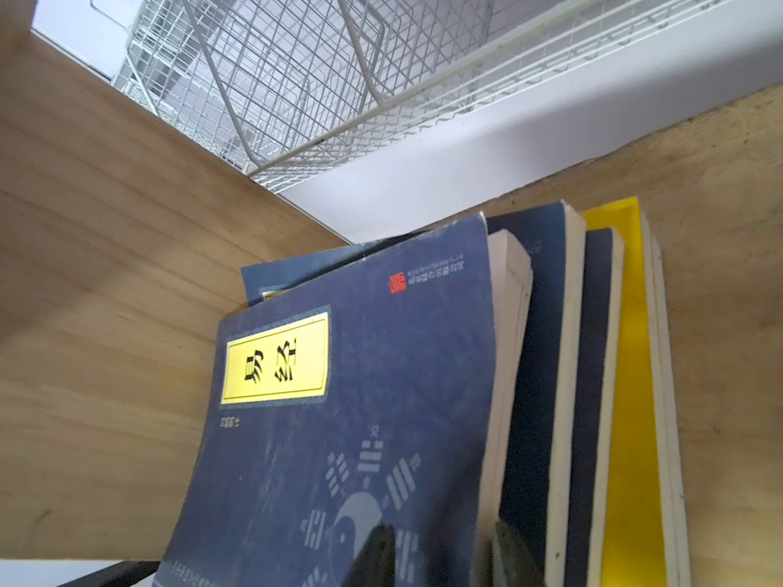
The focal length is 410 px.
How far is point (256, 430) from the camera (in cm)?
16.6
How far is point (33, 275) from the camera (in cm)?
17.5
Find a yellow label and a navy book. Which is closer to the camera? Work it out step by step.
Yellow label: at (275, 362), depth ≈ 17.1 cm
Navy book: at (349, 403), depth ≈ 12.8 cm
Comparison: 12.8 < 17.1
Closer: navy book
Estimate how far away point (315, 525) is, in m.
0.121
